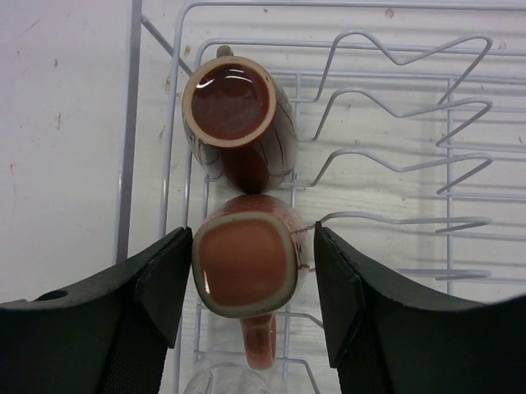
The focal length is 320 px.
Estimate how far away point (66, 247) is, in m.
0.247
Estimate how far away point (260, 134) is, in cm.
13.7
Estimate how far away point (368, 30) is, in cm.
25.3
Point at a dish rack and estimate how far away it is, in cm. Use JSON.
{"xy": [459, 158], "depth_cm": 24.4}
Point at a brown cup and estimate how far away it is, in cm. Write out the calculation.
Pixel: (249, 249)
Edges: (192, 255), (293, 294)
Size in the image = √((293 - 192)² + (294 - 255)²) = 108 px
True size ≈ 4.7 cm
Distance from the camera = focal length · true size / size in the image = 320 · 4.7 / 108 = 13.9 cm
